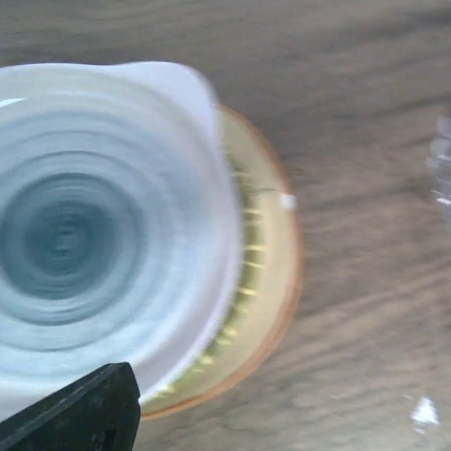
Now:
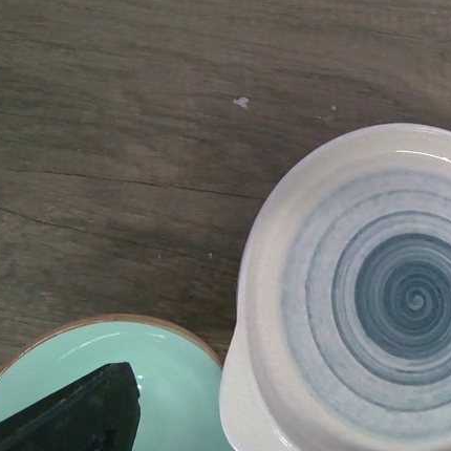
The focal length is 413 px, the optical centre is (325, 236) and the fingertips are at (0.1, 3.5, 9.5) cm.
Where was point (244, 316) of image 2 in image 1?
out of view
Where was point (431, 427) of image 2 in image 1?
[120, 350]
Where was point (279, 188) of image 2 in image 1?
out of view
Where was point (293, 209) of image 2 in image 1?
out of view
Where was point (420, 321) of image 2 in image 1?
[76, 257]
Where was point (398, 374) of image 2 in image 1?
[65, 315]
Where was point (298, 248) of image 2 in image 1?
out of view
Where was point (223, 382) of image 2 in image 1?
out of view
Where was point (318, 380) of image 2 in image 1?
out of view
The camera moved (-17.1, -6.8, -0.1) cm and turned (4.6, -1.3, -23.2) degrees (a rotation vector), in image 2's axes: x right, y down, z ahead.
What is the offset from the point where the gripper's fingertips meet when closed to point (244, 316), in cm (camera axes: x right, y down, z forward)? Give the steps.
In image 1: out of view, so can't triangulate
Depth ~ 18.2 cm
Right of the camera = (x - centre x) * depth / focal length = (244 - 325) * 18.2 / 413 = -3.6 cm
Down from the camera = (y - centre y) * depth / focal length = (316 - 236) * 18.2 / 413 = 3.5 cm
Offset = (right, down, depth) - fingertips = (-3.6, 3.5, 18.2) - (0.1, 3.5, 9.5) = (-3.7, 0.0, 8.7) cm
Between the fingers? no
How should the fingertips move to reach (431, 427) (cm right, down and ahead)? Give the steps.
In image 1: (120, 350)
Lens distortion: small
Without the rotation = (120, 350) rotated by (-4.6, 1.3, 23.2) degrees = (93, 294)
Shift in x = 93 - 431 = -338 px
Pixels from centre = 93 - 325 = -232 px
Depth = (focal length * move right - pixels from centre * move ahead) / shift = (413 * (-17.1) - (-232) * (-0.1)) / (-338) = (-7062.3 - 23.2) / (-338) = -7085.5 / (-338) = 21.0 cm
Right of the camera = (x - centre x) * depth / focal length = (431 - 325) * 21.0 / 413 = 5.4 cm
Down from the camera = (y - centre y) * depth / focal length = (427 - 236) * 21.0 / 413 = 9.7 cm
Offset = (right, down, depth) - fingertips = (5.4, 9.7, 21.0) - (0.1, 3.5, 9.5) = (5.3, 6.2, 11.5) cm
Between the fingers? no
